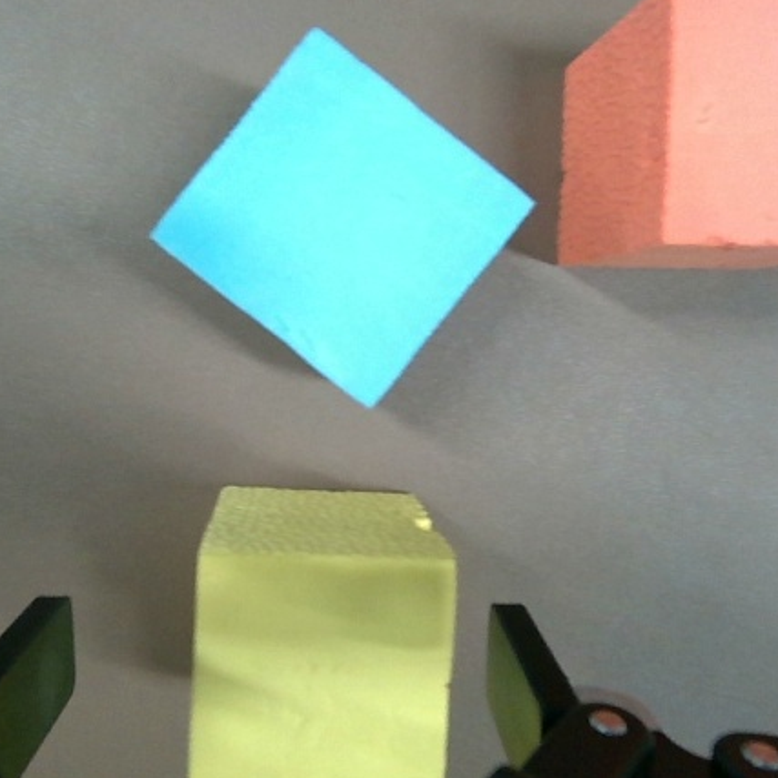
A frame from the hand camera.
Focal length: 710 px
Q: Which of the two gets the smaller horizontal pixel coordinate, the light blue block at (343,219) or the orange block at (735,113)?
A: The light blue block
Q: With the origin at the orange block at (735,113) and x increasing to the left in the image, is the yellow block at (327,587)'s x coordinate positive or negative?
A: Positive
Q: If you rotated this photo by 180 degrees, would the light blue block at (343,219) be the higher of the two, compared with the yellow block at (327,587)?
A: No
